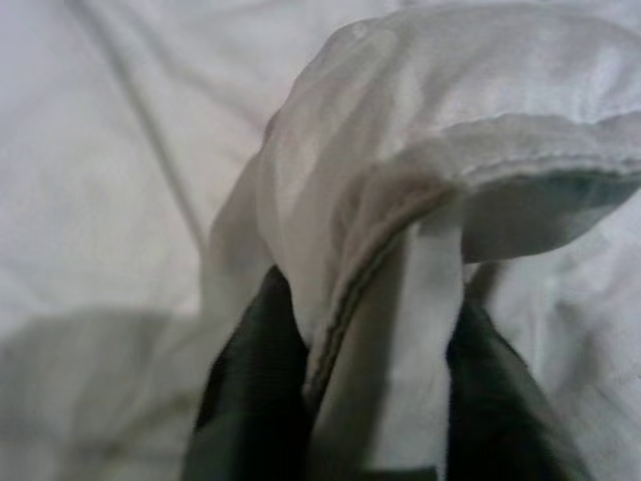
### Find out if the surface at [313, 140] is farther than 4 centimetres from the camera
Yes.

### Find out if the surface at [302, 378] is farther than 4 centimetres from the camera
Yes.

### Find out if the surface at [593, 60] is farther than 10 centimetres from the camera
No.

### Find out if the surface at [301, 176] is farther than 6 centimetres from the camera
Yes.

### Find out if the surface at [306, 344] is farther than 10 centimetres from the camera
No.

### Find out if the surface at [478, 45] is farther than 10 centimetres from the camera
No.

